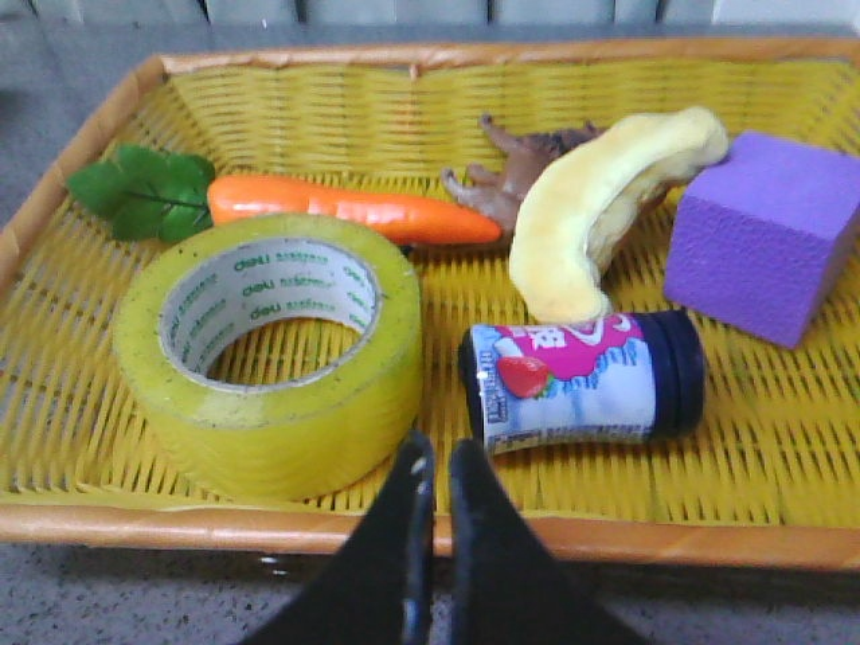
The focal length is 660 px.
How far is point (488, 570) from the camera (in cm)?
7.5
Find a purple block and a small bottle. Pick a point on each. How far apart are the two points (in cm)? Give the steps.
Purple block: at (769, 218), depth ≈ 25.0 cm
Small bottle: at (620, 376), depth ≈ 22.1 cm
Difference across the image ≈ 8.6 cm
Depth difference = 25.0 - 22.1 = 2.9 cm
Straight-line distance = √(difference across the image² + depth difference²) = √(8.6² + 2.9²) = 9.1 cm
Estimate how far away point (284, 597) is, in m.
0.227
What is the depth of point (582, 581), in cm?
22.4
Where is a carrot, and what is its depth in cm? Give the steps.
Pixel: (405, 218)
Edge pixels: (207, 196), (499, 226)
Size in the image = √((499 - 207)² + (226 - 196)²) = 294 px
True size ≈ 14.2 cm
Distance = focal length · true size / size in the image = 660 · 14.2 / 294 = 31.9 cm
